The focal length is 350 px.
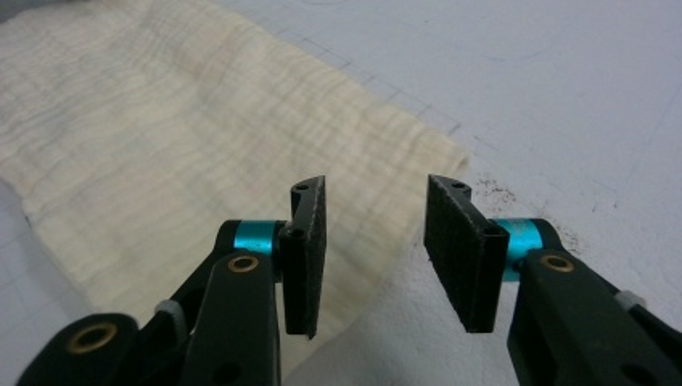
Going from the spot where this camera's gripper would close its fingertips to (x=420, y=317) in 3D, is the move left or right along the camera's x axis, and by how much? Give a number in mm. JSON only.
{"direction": "right", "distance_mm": 19}

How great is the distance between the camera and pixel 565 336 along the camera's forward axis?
0.169 ft

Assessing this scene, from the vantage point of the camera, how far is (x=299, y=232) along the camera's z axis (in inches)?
2.96

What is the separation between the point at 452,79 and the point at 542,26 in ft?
0.298

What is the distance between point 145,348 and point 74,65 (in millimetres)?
235

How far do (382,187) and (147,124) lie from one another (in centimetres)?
12.8

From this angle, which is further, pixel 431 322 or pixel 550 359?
pixel 431 322

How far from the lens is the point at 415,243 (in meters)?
0.141

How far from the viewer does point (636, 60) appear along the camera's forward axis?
210 millimetres

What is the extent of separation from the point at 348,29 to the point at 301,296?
20.8 cm

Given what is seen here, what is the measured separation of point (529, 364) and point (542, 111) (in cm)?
15.8

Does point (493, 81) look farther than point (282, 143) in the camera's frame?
Yes

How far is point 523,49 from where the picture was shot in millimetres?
219

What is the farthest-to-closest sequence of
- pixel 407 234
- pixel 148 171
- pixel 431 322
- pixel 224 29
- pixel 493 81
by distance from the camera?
pixel 224 29 > pixel 493 81 > pixel 148 171 > pixel 407 234 > pixel 431 322

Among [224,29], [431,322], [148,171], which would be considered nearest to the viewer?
[431,322]

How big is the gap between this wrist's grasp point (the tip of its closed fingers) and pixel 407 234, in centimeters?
3.8

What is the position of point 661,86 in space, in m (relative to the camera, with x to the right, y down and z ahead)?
(0.181, -0.060, 0.195)

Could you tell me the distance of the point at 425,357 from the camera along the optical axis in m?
0.116

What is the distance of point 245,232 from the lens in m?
0.081

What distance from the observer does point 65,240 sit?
14.4cm

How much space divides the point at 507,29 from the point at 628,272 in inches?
6.74

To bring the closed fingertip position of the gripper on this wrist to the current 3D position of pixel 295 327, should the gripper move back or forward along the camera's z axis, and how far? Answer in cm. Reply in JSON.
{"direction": "back", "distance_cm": 3.6}

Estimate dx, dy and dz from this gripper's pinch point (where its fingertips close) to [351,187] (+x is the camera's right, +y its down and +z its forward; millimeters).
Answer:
(-4, -9, 45)

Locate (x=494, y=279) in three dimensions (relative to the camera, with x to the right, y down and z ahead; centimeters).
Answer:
(3.2, 1.8, 7.3)

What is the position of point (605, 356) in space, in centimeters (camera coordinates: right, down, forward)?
(3.6, 2.2, 4.7)

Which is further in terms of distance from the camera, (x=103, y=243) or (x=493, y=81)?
(x=493, y=81)

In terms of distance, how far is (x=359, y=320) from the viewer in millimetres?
123
